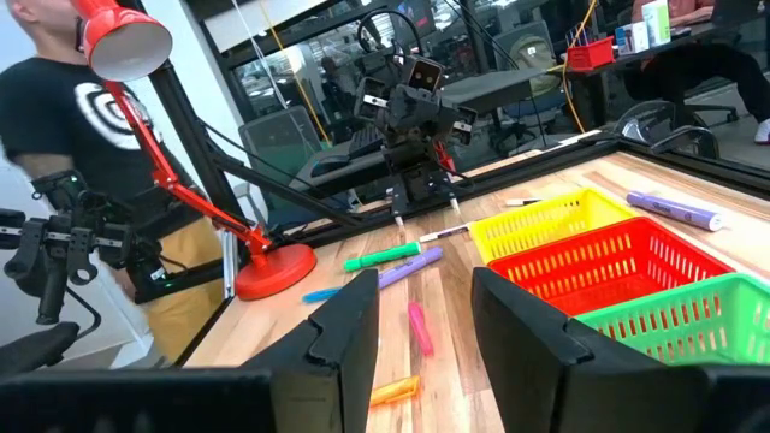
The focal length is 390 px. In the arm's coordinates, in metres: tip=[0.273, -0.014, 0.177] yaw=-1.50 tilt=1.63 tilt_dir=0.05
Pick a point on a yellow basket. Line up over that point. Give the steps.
Yellow basket: at (581, 211)
Where the gripper would land: below the picture
Gap right in the picture ≈ 0.178 m
Gap up in the picture ≈ 0.347 m
Picture right, in the arm's axes = (cos(yaw), sin(yaw)) = (cos(-1.50), sin(-1.50)) = (0.071, -0.997)
Picture up, in the arm's axes = (-sin(yaw), cos(yaw)) = (0.997, 0.071)
Move = gap right × picture right + gap up × picture up = 0.178 × (0.071, -0.997) + 0.347 × (0.997, 0.071) = (0.359, -0.153) m
Goal = tip + move = (0.273, -0.014) + (0.359, -0.153) = (0.632, -0.167) m
Distance to move = √(0.359² + (-0.153)²) = 0.390 m
Lined up already (within 0.02 m)? 0.390 ≥ 0.02, so no
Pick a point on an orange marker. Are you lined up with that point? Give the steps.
Orange marker: at (400, 390)
Where the gripper would land: below the picture
Gap right in the picture ≈ -0.067 m
Gap up in the picture ≈ 0.179 m
Picture right, in the arm's axes = (cos(yaw), sin(yaw)) = (cos(-1.50), sin(-1.50)) = (0.071, -0.997)
Picture up, in the arm's axes = (-sin(yaw), cos(yaw)) = (0.997, 0.071)
Move = gap right × picture right + gap up × picture up = -0.067 × (0.071, -0.997) + 0.179 × (0.997, 0.071) = (0.174, 0.080) m
Goal = tip + move = (0.273, -0.014) + (0.174, 0.080) = (0.447, 0.066) m
Distance to move = √(0.174² + 0.080²) = 0.192 m
Lined up (within 0.02 m)? 0.192 ≥ 0.02, so no
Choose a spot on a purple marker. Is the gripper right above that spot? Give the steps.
Purple marker: at (702, 218)
Where the gripper would land: below the picture
Gap right in the picture ≈ 0.271 m
Gap up in the picture ≈ 0.282 m
Picture right, in the arm's axes = (cos(yaw), sin(yaw)) = (cos(-1.50), sin(-1.50)) = (0.071, -0.997)
Picture up, in the arm's axes = (-sin(yaw), cos(yaw)) = (0.997, 0.071)
Move = gap right × picture right + gap up × picture up = 0.271 × (0.071, -0.997) + 0.282 × (0.997, 0.071) = (0.300, -0.250) m
Goal = tip + move = (0.273, -0.014) + (0.300, -0.250) = (0.573, -0.264) m
Distance to move = √(0.300² + (-0.250)²) = 0.391 m
Lined up (within 0.02 m)? 0.391 ≥ 0.02, so no
